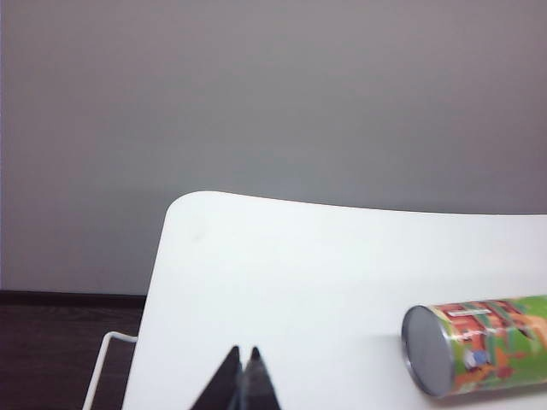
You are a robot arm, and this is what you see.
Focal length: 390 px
Along the camera's viewing axis, pixel column 310, row 261 is 402 millimeters out.
In this image, the depth of pixel column 297, row 102 is roughly 787 millimeters.
Of pixel column 218, row 211 and pixel column 61, row 96, the more remote from the camera is pixel column 61, row 96.
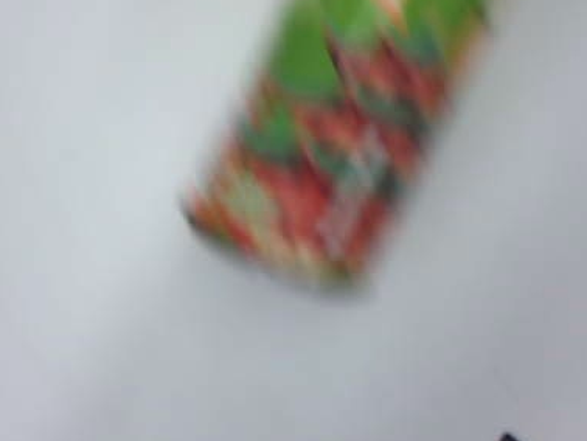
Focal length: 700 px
Along the camera's viewing axis, pixel column 457, row 78 is 196 millimeters out.
In this image, the depth of pixel column 142, row 177 is roughly 269 millimeters.
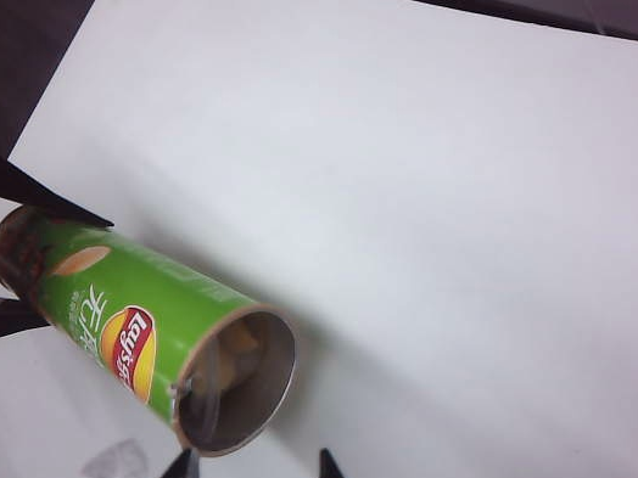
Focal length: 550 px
Along the camera's viewing axis, pixel column 67, row 189 is 477 millimeters out.
In this image, the depth of pixel column 572, row 327 is roughly 238 millimeters.
